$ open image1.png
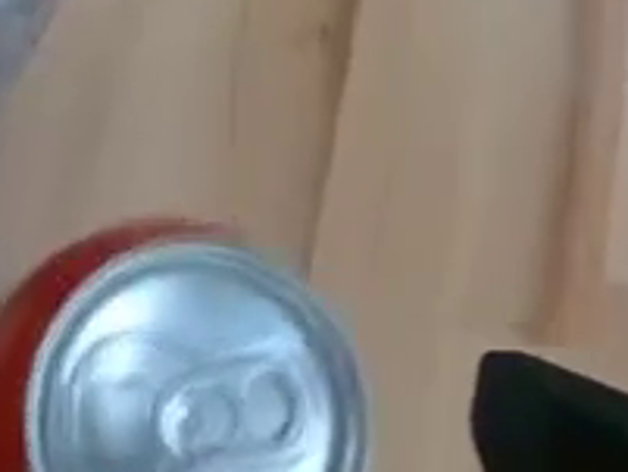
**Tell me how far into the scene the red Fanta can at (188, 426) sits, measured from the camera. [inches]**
Its depth is about 5.7 in.

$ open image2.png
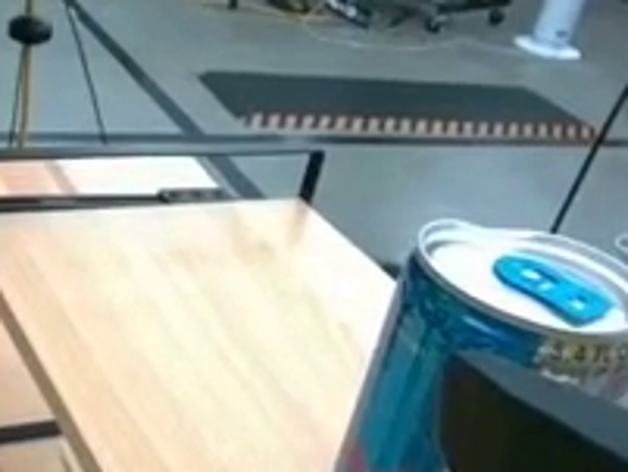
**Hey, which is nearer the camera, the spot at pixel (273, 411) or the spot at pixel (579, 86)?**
The spot at pixel (273, 411) is nearer.

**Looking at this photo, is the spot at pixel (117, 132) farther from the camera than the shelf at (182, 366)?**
Yes

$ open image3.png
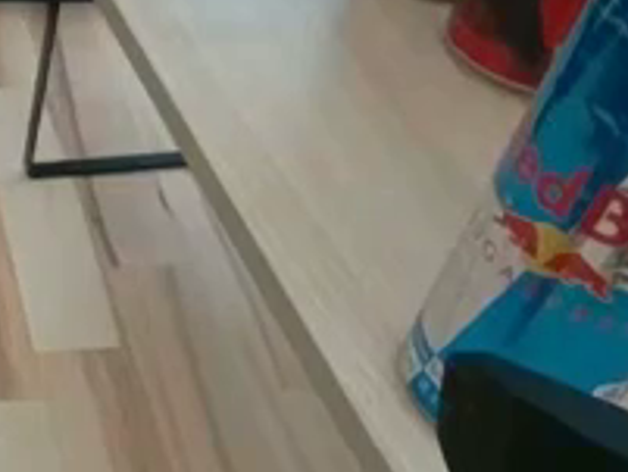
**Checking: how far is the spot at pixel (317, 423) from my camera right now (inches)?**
18.6 in or so.

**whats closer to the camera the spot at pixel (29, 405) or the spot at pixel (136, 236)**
The spot at pixel (29, 405) sits closer.

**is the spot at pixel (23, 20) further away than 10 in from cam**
Yes

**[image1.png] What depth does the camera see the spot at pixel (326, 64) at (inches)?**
I'd say 12.0 in.

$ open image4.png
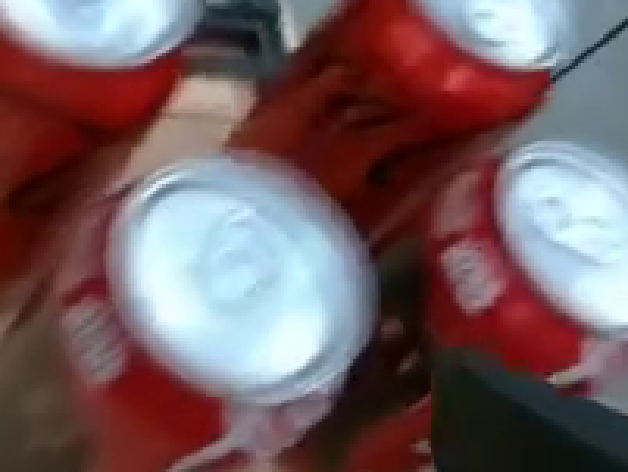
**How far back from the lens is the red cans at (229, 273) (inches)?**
It's about 8.0 in away.

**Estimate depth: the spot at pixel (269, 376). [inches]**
About 7.8 in.

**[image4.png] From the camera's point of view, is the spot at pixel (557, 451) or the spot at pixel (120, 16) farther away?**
The spot at pixel (120, 16) is the farther one.

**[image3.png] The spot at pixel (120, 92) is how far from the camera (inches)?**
I'd say 24.2 in.

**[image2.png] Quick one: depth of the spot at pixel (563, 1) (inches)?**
I'd estimate 185.0 in.

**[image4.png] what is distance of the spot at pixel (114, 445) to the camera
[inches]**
8.3 in or so.

